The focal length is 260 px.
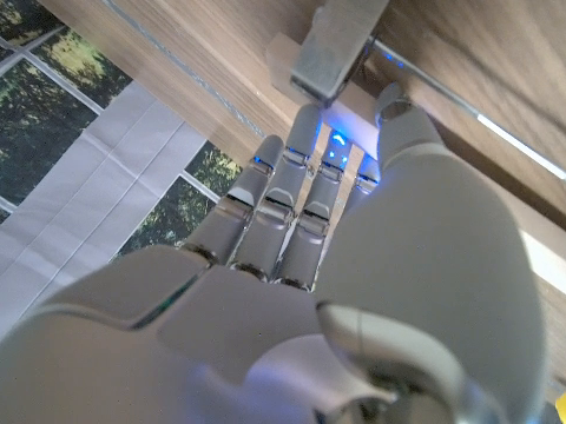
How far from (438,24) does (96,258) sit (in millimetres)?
577

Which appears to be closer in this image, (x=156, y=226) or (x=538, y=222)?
(x=538, y=222)

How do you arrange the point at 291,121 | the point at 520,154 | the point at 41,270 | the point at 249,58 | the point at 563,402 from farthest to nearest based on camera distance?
1. the point at 41,270
2. the point at 563,402
3. the point at 291,121
4. the point at 249,58
5. the point at 520,154

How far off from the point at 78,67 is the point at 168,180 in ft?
0.706

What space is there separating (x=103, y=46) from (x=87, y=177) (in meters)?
0.196

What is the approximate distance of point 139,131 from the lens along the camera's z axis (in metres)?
0.527

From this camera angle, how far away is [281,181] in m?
0.123

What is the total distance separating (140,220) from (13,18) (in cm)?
34.9

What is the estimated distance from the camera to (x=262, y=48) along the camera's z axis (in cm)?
17.7

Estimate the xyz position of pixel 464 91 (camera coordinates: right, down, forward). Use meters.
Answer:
(0.076, -0.047, 0.101)

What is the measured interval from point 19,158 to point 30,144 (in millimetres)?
26

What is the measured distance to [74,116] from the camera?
0.508m

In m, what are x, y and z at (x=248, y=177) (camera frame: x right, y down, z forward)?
(-0.015, -0.015, 0.129)

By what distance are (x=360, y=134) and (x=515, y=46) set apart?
0.066 m

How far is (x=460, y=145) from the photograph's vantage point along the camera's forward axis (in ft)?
0.408

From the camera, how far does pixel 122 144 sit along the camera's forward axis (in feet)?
1.709

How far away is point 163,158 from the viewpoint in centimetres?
53.4

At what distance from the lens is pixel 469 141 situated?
0.118 metres

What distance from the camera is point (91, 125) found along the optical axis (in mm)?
512

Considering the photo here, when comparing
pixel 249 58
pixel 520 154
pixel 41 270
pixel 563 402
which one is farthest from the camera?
pixel 41 270

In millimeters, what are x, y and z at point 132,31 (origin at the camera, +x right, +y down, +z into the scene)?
(-156, -177, 314)

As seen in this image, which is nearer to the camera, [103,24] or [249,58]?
[249,58]
